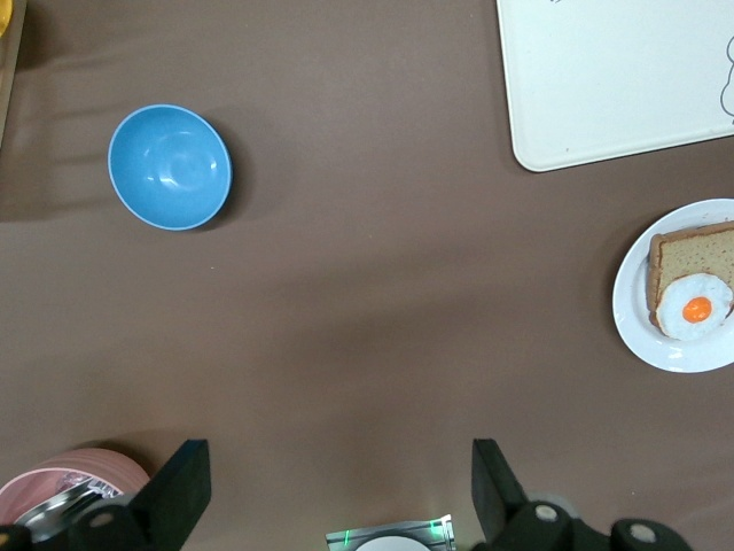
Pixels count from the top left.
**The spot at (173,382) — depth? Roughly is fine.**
61 cm

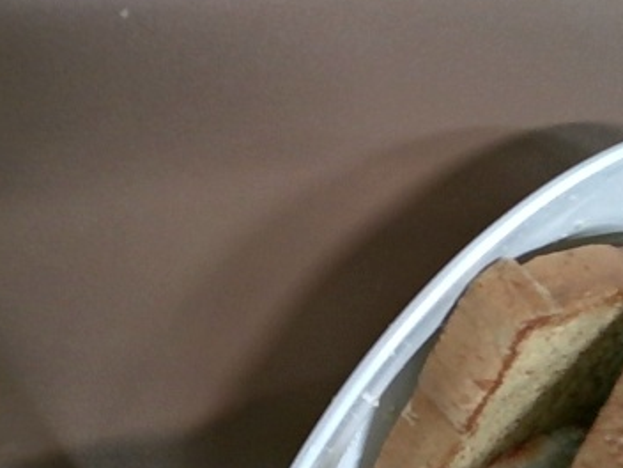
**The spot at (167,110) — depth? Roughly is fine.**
12 cm

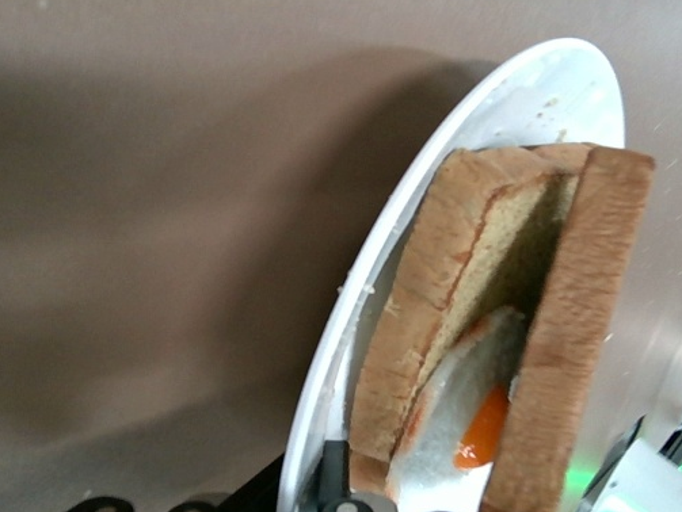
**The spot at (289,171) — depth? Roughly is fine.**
14 cm

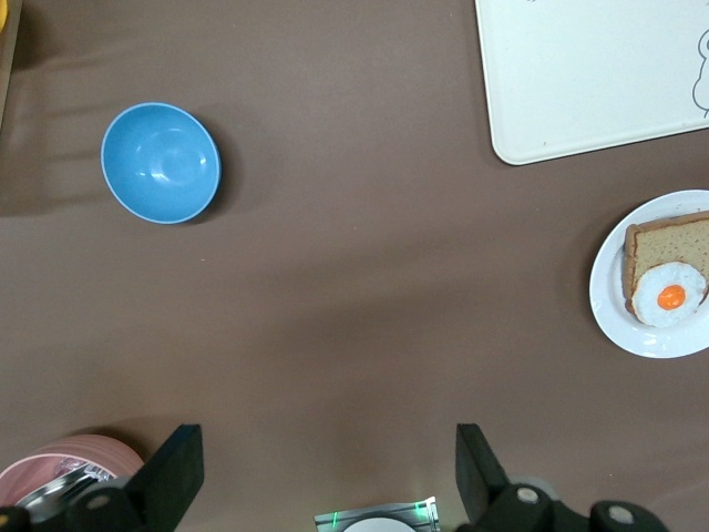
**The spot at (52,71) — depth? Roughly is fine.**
51 cm

